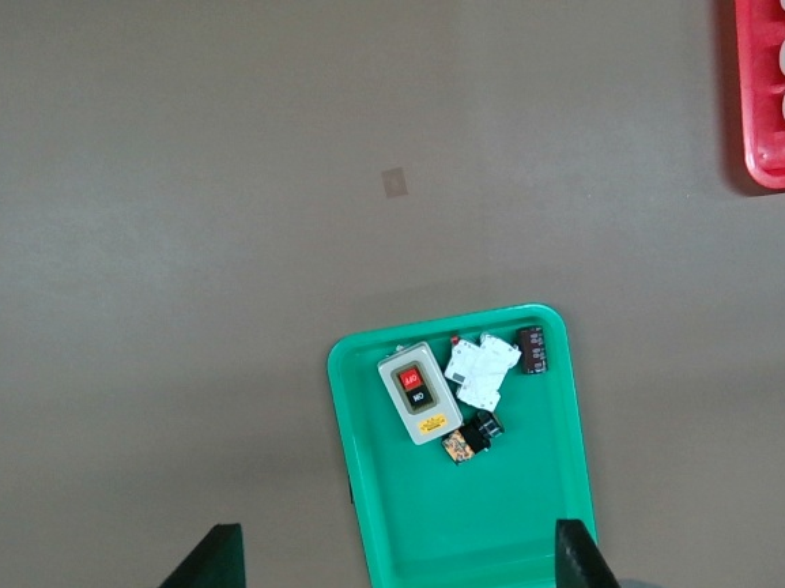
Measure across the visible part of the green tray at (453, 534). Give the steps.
Actual size ≈ 26.5 cm
Edge pixels: (349, 479), (581, 438)
Size in the image = sqrt((581 - 349)^2 + (479 - 438)^2) = 236 px
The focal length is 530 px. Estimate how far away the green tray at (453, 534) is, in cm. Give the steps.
Depth = focal length * actual size / size in the image = 530 * 26.5 / 236 = 59.5 cm
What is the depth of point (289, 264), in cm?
59.1
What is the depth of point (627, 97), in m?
0.572
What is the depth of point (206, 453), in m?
0.616
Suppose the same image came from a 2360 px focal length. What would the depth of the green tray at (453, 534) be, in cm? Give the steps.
Depth = focal length * actual size / size in the image = 2360 * 26.5 / 236 = 265.0 cm
